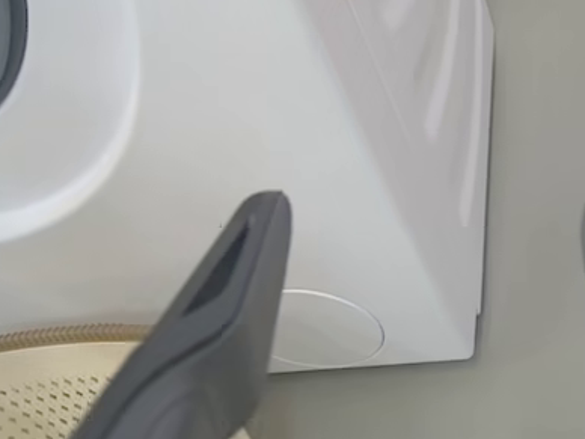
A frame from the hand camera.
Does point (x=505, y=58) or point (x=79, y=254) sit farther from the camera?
Point (x=505, y=58)
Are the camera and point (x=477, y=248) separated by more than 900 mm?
No
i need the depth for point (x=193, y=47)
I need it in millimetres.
350 mm
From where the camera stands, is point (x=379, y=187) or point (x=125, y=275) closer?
Point (x=379, y=187)
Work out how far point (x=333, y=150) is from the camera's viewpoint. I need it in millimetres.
385 mm
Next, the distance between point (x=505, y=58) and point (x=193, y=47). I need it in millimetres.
468 mm
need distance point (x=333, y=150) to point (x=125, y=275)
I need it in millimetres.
206 mm
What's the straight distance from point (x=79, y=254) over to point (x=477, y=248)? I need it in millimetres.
280 mm
